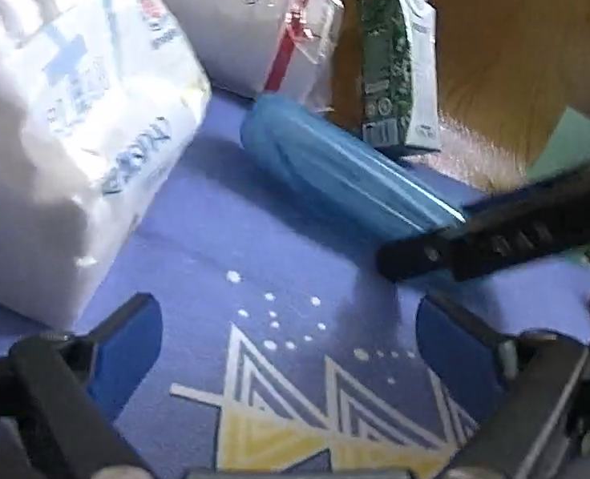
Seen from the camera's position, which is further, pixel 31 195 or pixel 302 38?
pixel 302 38

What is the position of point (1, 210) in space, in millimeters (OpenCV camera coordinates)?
(-74, -6, 138)

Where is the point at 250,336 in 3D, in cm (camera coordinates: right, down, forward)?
(-1.5, 3.3, 20.0)

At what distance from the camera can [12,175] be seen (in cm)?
13.4

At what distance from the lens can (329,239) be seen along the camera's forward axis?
27.8cm

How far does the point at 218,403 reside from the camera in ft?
0.558

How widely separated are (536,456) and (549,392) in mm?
14

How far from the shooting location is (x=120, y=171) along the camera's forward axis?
157 millimetres

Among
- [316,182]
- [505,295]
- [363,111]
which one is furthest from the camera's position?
[363,111]

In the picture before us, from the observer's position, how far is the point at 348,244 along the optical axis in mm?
281

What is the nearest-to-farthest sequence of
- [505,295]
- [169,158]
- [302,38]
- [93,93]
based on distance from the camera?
[93,93]
[169,158]
[505,295]
[302,38]

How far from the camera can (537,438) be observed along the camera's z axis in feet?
0.233

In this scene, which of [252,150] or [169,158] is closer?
[169,158]

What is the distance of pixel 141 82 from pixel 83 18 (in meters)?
0.031

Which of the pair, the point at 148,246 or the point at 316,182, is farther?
the point at 316,182

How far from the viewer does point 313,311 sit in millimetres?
227

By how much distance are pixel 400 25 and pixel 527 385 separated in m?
0.361

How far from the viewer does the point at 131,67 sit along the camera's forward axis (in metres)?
0.185

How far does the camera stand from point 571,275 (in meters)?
0.378

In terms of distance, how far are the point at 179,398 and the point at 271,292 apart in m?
0.071

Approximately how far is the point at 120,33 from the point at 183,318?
0.097 metres

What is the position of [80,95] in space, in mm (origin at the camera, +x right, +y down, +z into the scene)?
(-59, -38, 153)

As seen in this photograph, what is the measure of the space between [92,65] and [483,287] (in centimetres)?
22.8
